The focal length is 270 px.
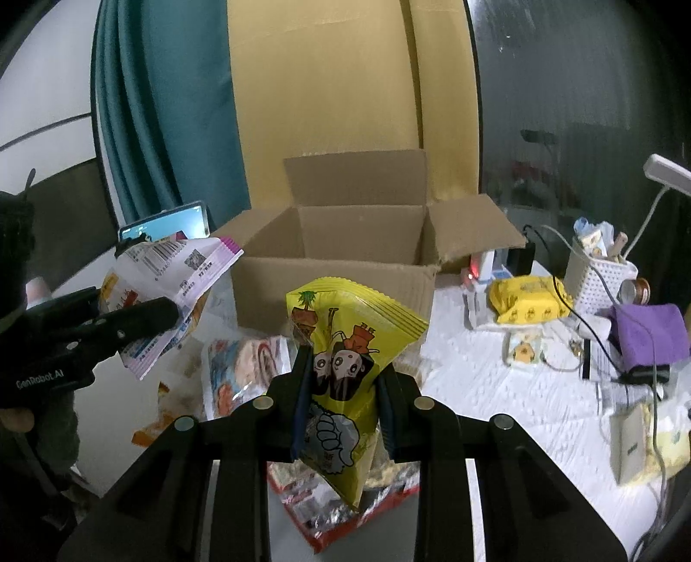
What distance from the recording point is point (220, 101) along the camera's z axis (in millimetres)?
427

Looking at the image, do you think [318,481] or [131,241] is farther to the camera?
[131,241]

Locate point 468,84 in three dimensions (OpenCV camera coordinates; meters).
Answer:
(0.192, -0.301, 0.287)

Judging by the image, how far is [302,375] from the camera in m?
0.09

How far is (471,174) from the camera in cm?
39.5

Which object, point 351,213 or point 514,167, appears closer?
point 351,213

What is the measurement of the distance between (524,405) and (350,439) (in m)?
0.27

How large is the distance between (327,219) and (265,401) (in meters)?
0.48

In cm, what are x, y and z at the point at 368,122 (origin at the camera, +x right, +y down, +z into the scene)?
(4.6, -27.7, 39.9)

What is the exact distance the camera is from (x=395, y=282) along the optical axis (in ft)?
0.96

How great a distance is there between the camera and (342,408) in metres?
0.09

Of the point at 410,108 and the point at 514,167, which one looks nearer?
the point at 410,108

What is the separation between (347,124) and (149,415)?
0.55 meters

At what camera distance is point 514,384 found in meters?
0.26

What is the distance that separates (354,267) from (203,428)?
24.6 centimetres

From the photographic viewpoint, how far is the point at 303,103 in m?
0.39

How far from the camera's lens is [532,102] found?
19.14 inches

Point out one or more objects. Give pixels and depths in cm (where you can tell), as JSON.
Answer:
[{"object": "white basket", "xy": [596, 283]}, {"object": "yellow wipes pack", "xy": [526, 303], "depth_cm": 30.3}, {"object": "purple cloth", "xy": [647, 328]}, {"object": "desk lamp", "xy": [664, 173]}, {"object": "yellow cartoon snack bag", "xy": [345, 346], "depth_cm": 10.5}, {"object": "open cardboard box", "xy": [354, 242], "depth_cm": 54.1}]
